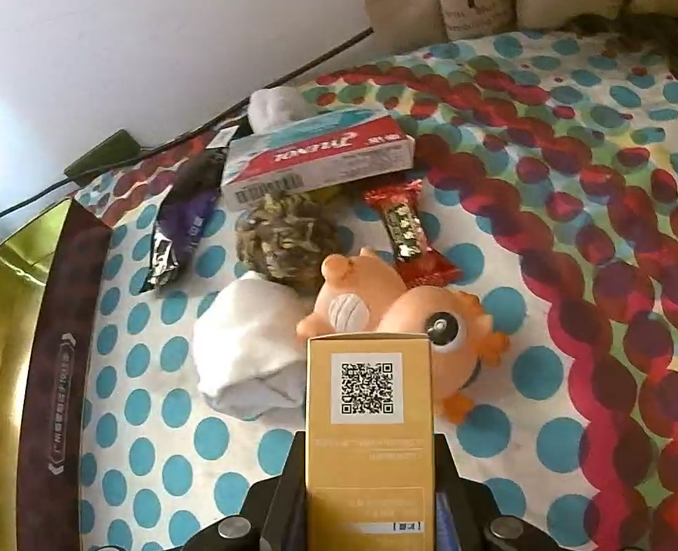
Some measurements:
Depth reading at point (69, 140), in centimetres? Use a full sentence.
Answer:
The camera sees point (69, 140) at a depth of 38.1 centimeters.
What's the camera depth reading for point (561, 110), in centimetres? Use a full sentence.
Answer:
Point (561, 110) lies at roughly 24.9 centimeters from the camera.
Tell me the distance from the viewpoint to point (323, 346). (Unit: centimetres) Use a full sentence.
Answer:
The photo places point (323, 346) at a depth of 10.4 centimeters.
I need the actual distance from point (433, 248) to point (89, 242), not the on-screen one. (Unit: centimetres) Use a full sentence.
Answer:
The estimated distance from point (89, 242) to point (433, 248) is 27.2 centimeters.
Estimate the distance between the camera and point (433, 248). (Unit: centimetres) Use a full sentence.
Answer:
Measured from the camera, point (433, 248) is 22.8 centimeters away.
